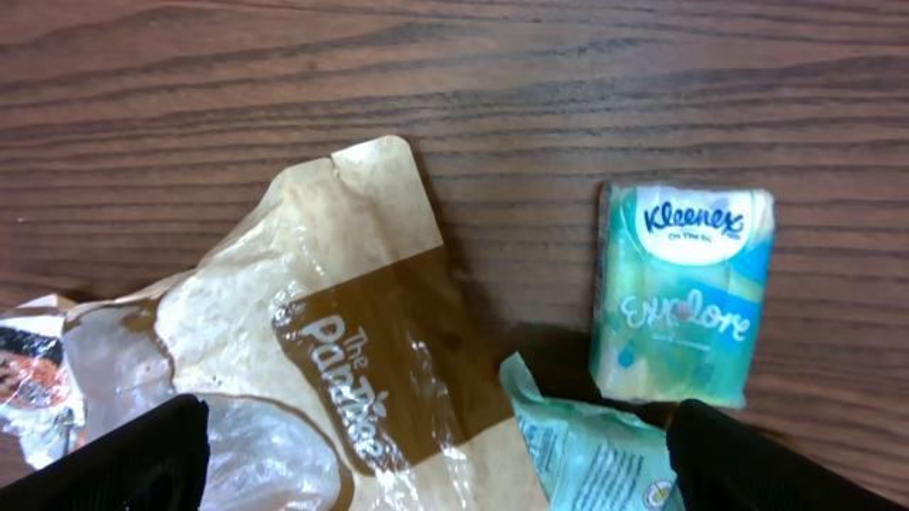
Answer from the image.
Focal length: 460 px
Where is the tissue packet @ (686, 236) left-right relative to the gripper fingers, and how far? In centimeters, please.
right by 7.6 cm
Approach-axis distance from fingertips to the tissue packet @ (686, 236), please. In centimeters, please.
6.6 cm
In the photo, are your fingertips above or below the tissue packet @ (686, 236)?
below
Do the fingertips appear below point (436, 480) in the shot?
no
